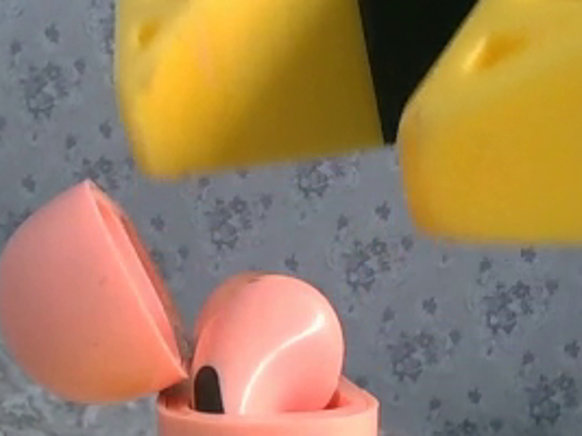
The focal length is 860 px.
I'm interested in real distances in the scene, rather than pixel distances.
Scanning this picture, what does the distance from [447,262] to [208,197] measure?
19.8cm

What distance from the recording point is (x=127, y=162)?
0.702 metres

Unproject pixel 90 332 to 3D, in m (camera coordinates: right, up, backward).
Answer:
(-0.019, -0.011, -0.078)

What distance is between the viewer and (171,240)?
71.5 cm

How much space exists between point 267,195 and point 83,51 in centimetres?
18.7

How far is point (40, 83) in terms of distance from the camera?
0.691m

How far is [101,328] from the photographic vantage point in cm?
7.8

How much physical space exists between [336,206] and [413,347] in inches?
5.33

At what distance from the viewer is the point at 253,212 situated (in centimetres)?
69.3

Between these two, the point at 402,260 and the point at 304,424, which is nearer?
the point at 304,424

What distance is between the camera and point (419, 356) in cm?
70.8

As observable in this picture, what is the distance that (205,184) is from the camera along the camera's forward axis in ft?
2.275

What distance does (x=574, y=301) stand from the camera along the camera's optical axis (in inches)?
26.65

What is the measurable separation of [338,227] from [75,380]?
60.4 centimetres

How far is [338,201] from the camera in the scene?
2.213ft

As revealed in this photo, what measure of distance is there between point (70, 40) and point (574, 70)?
0.648 meters

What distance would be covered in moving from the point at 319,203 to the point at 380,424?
7.92 inches

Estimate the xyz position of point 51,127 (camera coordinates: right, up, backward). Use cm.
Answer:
(-20.0, 7.5, -70.1)

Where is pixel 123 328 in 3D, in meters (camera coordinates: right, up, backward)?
(-0.015, -0.010, -0.077)
